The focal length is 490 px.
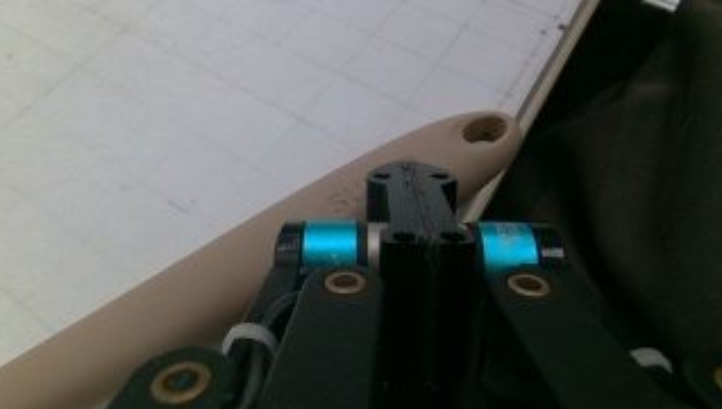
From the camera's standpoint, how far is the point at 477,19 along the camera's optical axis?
16.1cm

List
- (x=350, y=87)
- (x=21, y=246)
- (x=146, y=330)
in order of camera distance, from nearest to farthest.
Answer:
1. (x=146, y=330)
2. (x=21, y=246)
3. (x=350, y=87)

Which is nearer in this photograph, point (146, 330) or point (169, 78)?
point (146, 330)

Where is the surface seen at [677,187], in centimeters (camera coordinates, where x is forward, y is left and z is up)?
(15.6, -10.1, 0.5)

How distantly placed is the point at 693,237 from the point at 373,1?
0.125 metres

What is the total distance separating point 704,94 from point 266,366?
0.177 meters

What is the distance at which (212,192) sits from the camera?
0.131 meters

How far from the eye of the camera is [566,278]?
0.075m

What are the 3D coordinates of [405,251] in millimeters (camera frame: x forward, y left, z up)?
(77, -7, -7)

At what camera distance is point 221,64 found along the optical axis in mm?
153

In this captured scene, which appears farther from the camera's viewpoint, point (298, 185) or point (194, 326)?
point (298, 185)

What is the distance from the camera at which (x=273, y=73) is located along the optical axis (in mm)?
150

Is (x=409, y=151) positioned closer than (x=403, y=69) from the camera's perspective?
Yes

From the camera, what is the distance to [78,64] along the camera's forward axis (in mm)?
154

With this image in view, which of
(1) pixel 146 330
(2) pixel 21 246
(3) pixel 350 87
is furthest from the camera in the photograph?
(3) pixel 350 87

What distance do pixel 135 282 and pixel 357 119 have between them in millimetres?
72

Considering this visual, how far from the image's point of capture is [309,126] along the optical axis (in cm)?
14.1

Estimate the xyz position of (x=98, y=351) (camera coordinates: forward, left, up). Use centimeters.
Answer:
(9.1, 4.8, -2.7)

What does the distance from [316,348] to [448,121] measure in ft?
0.250

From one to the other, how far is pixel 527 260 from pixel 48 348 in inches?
3.41

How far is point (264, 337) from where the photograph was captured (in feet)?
0.220

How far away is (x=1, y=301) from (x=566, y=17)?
0.181m

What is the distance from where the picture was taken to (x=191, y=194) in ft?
0.428
